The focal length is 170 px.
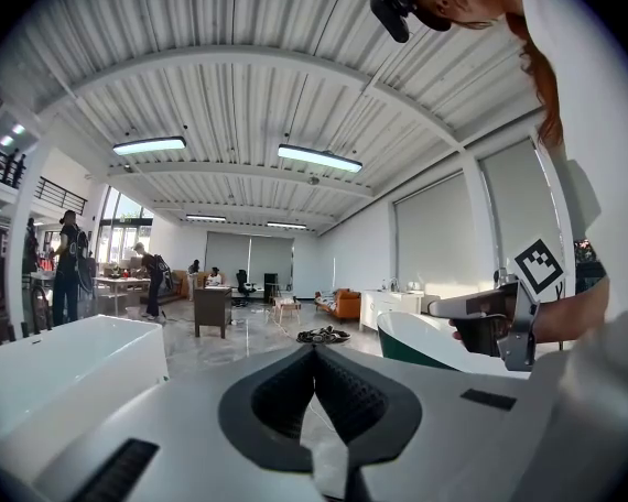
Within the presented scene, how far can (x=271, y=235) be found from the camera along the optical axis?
520.7cm

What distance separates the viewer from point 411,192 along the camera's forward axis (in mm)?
2807

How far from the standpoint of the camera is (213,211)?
451.6cm

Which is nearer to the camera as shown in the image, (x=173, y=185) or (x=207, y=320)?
(x=207, y=320)

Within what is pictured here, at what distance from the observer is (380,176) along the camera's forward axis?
9.850ft

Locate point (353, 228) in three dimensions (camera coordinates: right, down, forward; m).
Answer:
(1.062, -0.622, 4.485)

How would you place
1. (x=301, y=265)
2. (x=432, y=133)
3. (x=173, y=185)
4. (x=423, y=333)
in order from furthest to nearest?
(x=301, y=265) > (x=173, y=185) > (x=432, y=133) > (x=423, y=333)

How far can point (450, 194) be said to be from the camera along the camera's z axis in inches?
83.67

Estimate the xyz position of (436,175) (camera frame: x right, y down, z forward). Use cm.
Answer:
(193.0, -122.8, 221.3)

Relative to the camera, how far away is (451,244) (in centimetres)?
208.6

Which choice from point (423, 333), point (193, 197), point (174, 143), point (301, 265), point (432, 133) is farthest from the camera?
point (301, 265)

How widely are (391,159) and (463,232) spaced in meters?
1.596

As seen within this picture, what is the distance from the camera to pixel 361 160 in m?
2.592

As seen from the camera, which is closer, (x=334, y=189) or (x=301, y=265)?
(x=334, y=189)

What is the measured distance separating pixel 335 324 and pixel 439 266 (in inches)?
88.71

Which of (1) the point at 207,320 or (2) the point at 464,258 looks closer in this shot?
(2) the point at 464,258

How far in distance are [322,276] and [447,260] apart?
375.7 cm

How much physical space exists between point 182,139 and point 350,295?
394.4 cm

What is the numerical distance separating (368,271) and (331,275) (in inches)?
74.20

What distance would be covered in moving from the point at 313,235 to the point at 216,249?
3.099 m

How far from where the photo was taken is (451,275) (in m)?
2.034

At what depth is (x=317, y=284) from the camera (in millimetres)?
5294

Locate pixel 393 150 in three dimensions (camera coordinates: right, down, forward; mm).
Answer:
(1223, -1576, 2266)
